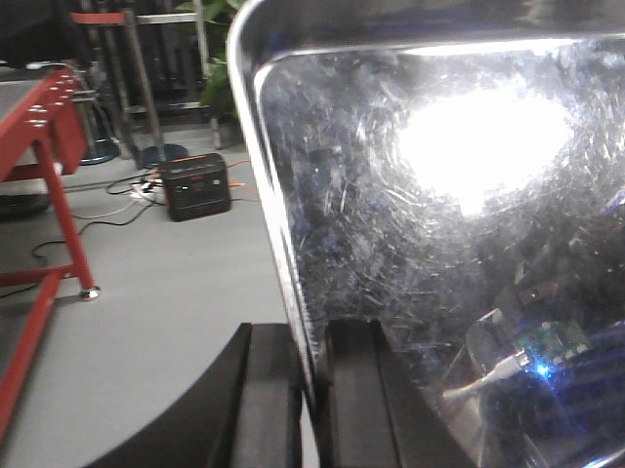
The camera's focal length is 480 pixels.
- Estimate depth: the surface at (364,316). In centimeters, please. A rough figure will do. Answer in JSON.
- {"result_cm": 19}
- Estimate depth: the surface at (364,202). In centimeters, please. A rough figure will do. Answer in JSON.
- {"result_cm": 22}
- Estimate depth: the surface at (101,279). In centimeters, please. A rough figure will do. Answer in JSON.
- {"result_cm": 204}
- Estimate depth: the surface at (602,413). In centimeters, please. A rough figure will do. Answer in JSON.
- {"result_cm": 19}
- Estimate depth: the surface at (429,88). In centimeters, please. A rough figure will do. Answer in JSON.
- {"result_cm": 23}
